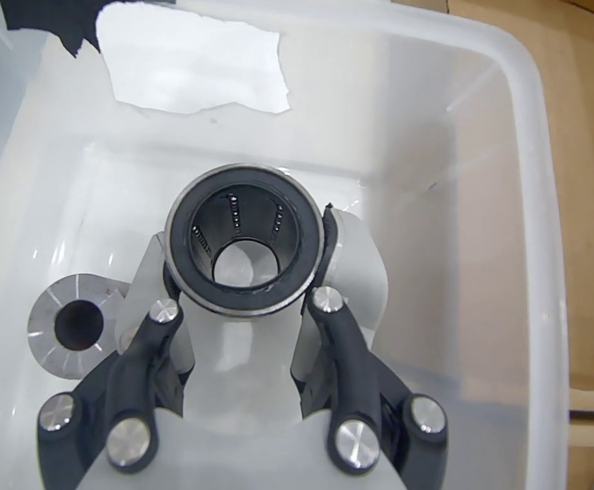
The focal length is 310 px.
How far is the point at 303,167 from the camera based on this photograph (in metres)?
0.183

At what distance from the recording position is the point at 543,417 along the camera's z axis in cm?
8.0

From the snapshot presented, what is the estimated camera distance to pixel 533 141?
9.6 cm

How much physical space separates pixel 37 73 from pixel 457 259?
7.40 inches

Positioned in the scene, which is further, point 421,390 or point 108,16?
point 421,390

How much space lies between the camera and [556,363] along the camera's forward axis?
0.083 meters

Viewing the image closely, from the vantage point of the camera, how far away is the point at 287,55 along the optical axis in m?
0.107

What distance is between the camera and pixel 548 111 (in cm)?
22.9

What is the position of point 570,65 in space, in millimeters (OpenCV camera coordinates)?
(218, -142, 244)

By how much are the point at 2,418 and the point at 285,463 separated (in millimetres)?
168

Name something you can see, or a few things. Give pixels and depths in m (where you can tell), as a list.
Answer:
- clear bin [528, 176]
- steel flanged sleeve [72, 327]: 0.106 m

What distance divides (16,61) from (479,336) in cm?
19.9

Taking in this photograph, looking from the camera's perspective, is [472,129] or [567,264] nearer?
[472,129]

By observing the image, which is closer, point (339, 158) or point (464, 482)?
point (464, 482)

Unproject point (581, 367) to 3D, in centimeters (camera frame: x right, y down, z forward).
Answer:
(17.2, 7.4, 19.4)

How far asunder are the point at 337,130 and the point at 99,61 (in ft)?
0.357

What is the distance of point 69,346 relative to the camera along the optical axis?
101 millimetres

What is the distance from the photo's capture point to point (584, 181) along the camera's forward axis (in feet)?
0.729
